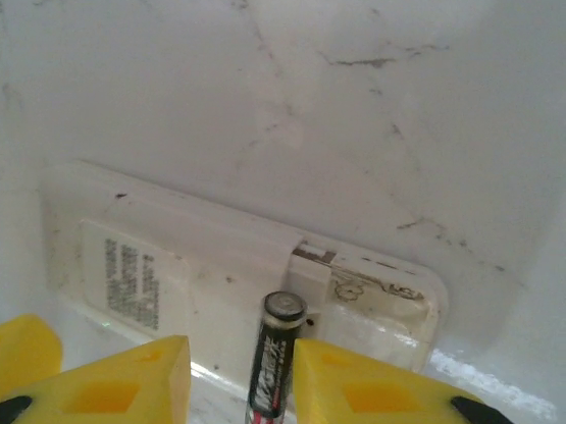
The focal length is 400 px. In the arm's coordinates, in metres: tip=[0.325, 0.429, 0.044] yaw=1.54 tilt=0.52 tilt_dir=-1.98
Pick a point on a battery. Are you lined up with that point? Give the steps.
Battery: pixel (272, 362)
Spot straight below the gripper: (248, 349)
Offset right in the image ≈ 0.006 m
Offset up in the image ≈ -0.001 m
Image right, in the arm's axes = (cos(yaw), sin(yaw)) = (cos(1.54), sin(1.54)) = (0.031, 1.000)
Image up, in the arm's axes = (-sin(yaw), cos(yaw)) = (-1.000, 0.031)
Move = offset right · image right + offset up · image up = 0.006 · (0.031, 1.000) + (-0.001) · (-1.000, 0.031) = (0.001, 0.006) m
Target = tip + move = (0.325, 0.429) + (0.001, 0.006) = (0.326, 0.435) m
Length of the move = √(0.001² + 0.006²) = 0.006 m
Lined up (within 0.02 m)? 0.006 < 0.02, so yes
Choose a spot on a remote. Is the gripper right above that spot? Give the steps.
Remote: pixel (198, 261)
Spot straight below the gripper: (248, 349)
Offset right in the image ≈ -0.020 m
Offset up in the image ≈ 0.016 m
Image right, in the arm's axes = (cos(yaw), sin(yaw)) = (cos(1.54), sin(1.54)) = (0.031, 1.000)
Image up, in the arm's axes = (-sin(yaw), cos(yaw)) = (-1.000, 0.031)
Move = offset right · image right + offset up · image up = -0.020 · (0.031, 1.000) + 0.016 · (-1.000, 0.031) = (-0.017, -0.020) m
Target = tip + move = (0.325, 0.429) + (-0.017, -0.020) = (0.308, 0.409) m
Length of the move = √((-0.017)² + (-0.020)²) = 0.026 m
Lined up (within 0.02 m)? 0.026 ≥ 0.02, so no
